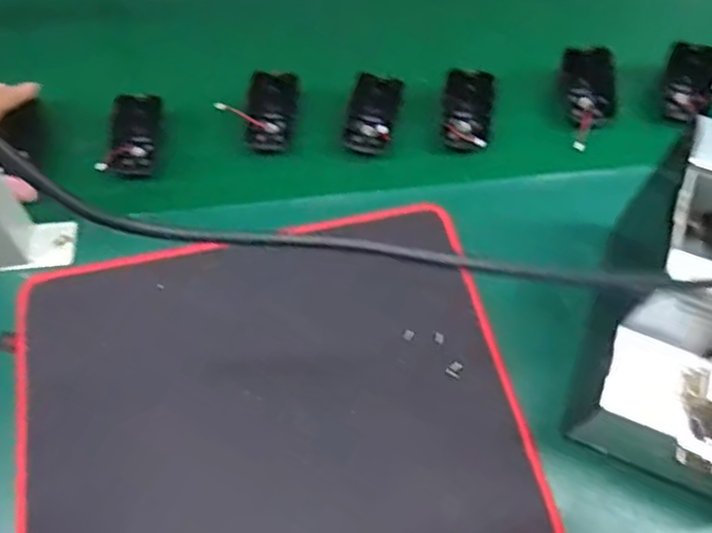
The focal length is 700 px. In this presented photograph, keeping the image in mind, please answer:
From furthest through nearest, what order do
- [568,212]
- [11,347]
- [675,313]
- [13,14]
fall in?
[13,14] → [568,212] → [11,347] → [675,313]

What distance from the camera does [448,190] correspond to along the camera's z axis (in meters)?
0.585

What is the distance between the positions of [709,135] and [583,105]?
0.634 feet

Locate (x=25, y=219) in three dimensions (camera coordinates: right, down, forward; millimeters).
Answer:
(-256, -36, 520)

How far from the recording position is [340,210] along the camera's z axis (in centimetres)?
56.9

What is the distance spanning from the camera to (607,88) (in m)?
0.612

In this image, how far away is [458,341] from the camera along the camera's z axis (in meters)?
0.521

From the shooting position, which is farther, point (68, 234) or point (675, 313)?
point (68, 234)

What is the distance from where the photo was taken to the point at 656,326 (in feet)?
1.441

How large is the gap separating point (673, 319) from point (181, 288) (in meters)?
0.334

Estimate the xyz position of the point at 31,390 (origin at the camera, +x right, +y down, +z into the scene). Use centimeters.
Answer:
(-23.1, 8.8, 48.6)

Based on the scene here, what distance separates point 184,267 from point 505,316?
25.7 cm

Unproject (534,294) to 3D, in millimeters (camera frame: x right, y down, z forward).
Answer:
(139, 21, 567)

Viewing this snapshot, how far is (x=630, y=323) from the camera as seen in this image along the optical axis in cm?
44.4

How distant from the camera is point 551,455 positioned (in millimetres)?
509

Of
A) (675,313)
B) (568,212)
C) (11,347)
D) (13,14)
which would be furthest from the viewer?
(13,14)

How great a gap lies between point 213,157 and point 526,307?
0.300m

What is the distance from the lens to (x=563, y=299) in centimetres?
55.3

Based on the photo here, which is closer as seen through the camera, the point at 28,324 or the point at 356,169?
the point at 28,324

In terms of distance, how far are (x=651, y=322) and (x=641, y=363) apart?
25mm

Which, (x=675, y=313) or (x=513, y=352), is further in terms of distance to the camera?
(x=513, y=352)

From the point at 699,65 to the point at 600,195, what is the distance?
16.6 centimetres

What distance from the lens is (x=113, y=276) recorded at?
0.524 meters
